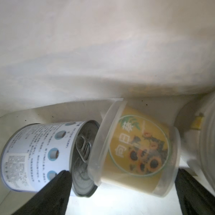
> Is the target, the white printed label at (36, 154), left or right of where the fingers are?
left
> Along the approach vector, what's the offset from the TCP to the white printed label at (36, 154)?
13 mm
